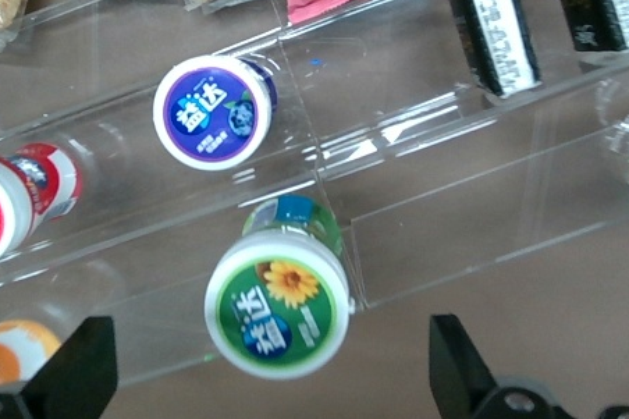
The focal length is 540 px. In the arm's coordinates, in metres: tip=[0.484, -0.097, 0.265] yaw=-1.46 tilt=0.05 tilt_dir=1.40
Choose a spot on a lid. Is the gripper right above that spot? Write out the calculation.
Lid: pixel (213, 109)
Going straight down, the gripper lands at: (290, 269)
Offset right in the image ≈ -0.040 m
Offset up in the image ≈ 0.056 m
Image right, in the arm's axes = (cos(yaw), sin(yaw)) = (cos(-1.46), sin(-1.46)) = (0.111, -0.994)
Image up, in the arm's axes = (-sin(yaw), cos(yaw)) = (0.994, 0.111)
Move = offset right * image right + offset up * image up = -0.040 * (0.111, -0.994) + 0.056 * (0.994, 0.111) = (0.051, 0.046) m
Goal = tip + move = (0.484, -0.097) + (0.051, 0.046) = (0.535, -0.051) m
Length of the move = sqrt(0.051^2 + 0.046^2) = 0.069 m
Lined up (within 0.02 m)? 0.069 >= 0.02, so no
